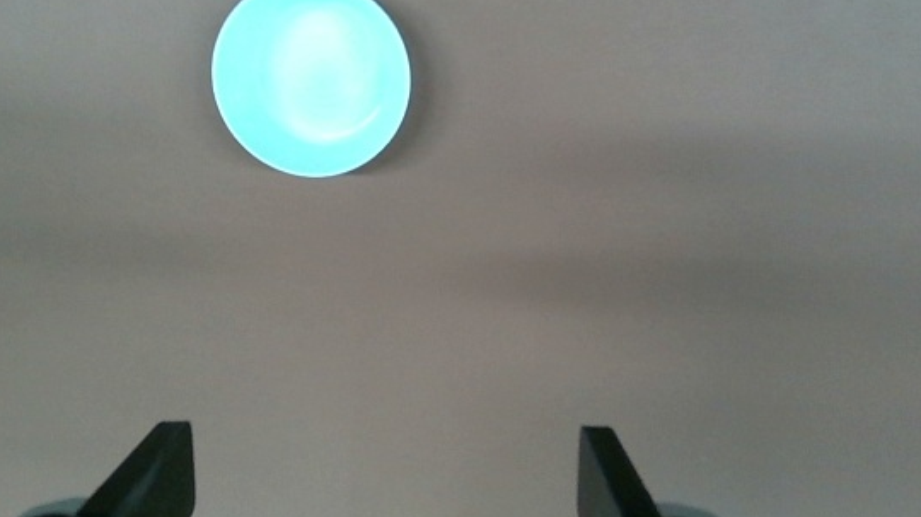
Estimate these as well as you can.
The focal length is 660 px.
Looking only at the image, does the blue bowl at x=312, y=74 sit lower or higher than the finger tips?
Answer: higher
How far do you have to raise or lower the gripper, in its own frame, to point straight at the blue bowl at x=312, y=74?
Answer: up: 0.110 m
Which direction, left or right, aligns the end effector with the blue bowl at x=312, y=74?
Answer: left
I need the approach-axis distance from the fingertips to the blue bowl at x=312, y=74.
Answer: 0.281 m
